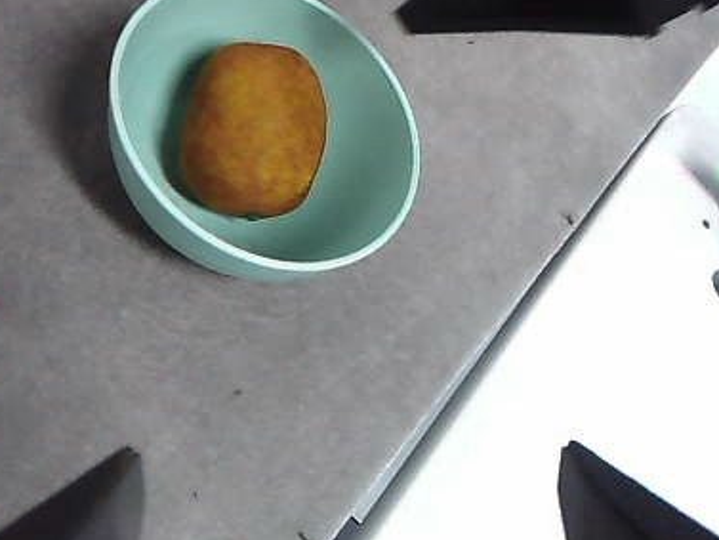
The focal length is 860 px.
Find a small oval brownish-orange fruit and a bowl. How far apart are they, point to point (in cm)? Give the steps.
Small oval brownish-orange fruit: pixel (252, 140), depth ≈ 31.9 cm
Bowl: pixel (353, 210), depth ≈ 34.4 cm
Gap in the image plane ≈ 4.5 cm
Depth gap = 34.4 - 31.9 = 2.5 cm
Total distance = sqrt(gap in the image plane^2 + depth gap^2) = sqrt(4.5^2 + 2.5^2) = 5.1 cm
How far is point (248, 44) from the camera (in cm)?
33.6
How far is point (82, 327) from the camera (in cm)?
31.0
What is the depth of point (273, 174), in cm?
32.4
